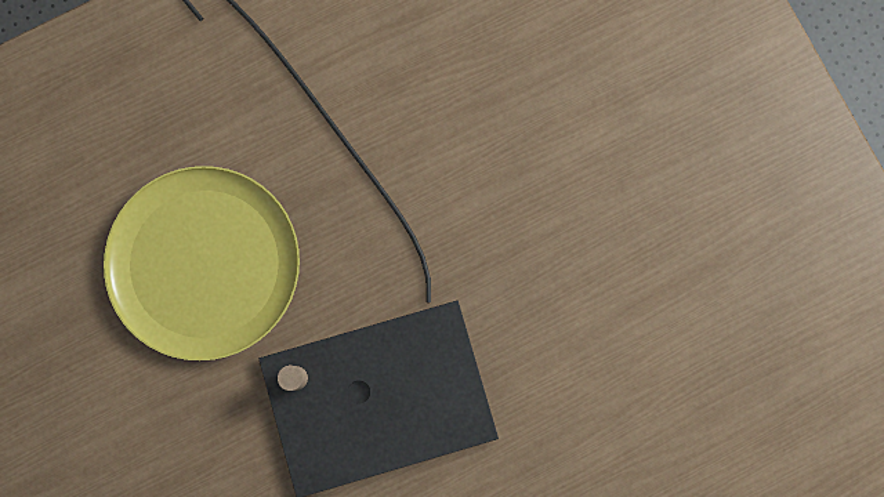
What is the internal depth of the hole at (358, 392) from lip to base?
0.2 inches
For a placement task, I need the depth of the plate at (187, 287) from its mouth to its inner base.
0.4 inches
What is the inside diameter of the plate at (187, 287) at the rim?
5.5 inches
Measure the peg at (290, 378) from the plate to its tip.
1.2 inches
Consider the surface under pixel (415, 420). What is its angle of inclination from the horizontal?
0°
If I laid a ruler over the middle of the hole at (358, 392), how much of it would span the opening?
0.7 inches
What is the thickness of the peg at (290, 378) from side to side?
0.7 inches
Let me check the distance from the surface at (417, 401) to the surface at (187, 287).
7.5 inches
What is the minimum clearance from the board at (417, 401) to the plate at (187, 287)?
0.4 inches
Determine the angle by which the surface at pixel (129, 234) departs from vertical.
71°
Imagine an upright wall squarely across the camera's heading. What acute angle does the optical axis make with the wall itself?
7°
